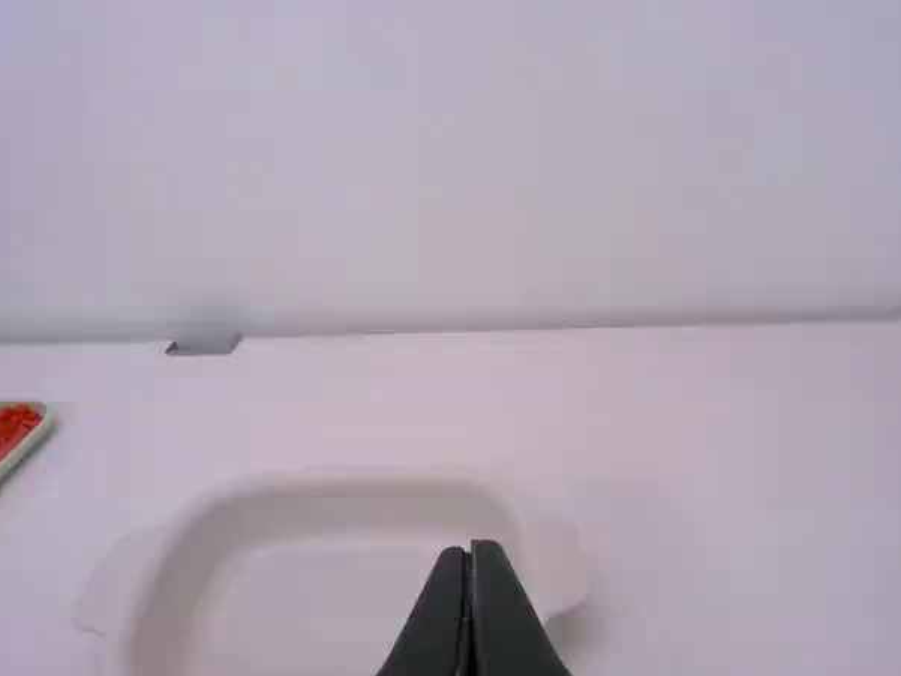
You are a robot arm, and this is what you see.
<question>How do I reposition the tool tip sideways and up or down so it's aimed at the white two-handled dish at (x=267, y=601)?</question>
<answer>Before approaching the white two-handled dish at (x=267, y=601), the arm must first move 4 in left and 7 in down.</answer>
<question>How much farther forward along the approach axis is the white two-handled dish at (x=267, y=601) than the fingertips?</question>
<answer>The remaining forward travel before the fingers are even with the white two-handled dish at (x=267, y=601) is 6 in.</answer>
